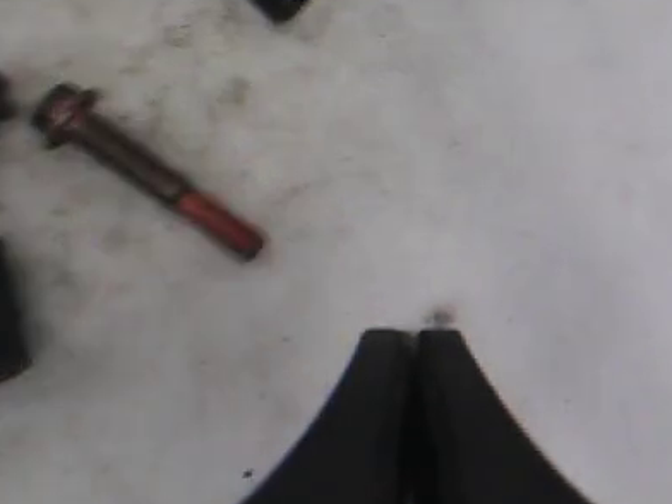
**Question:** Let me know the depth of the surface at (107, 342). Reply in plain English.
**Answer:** Depth: 0.237 metres.

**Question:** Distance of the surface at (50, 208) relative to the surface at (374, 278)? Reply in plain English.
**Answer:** Roughly 0.095 metres in a straight line.

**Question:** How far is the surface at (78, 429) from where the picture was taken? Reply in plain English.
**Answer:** Depth: 0.230 metres.

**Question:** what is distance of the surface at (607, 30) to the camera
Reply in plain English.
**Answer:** Around 0.311 metres.

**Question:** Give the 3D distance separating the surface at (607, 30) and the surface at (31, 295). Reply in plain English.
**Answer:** 0.220 metres or so.

